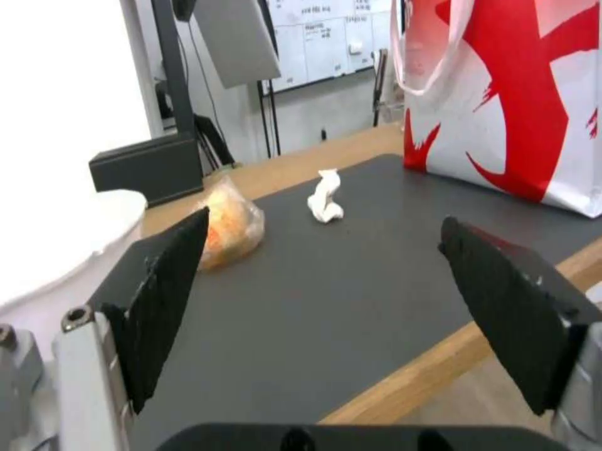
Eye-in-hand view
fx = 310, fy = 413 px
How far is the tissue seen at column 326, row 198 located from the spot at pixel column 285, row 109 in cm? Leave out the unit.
316.7
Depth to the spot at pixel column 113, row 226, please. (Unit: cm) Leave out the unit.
32.5
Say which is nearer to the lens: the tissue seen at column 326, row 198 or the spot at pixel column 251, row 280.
spot at pixel column 251, row 280
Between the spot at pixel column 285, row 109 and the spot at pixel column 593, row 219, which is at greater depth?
spot at pixel column 285, row 109
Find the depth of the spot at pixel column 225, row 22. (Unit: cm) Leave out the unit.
177.5
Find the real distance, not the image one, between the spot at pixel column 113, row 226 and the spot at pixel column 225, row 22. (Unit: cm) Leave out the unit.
171.7
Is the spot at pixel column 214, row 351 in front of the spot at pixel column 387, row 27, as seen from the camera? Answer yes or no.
Yes
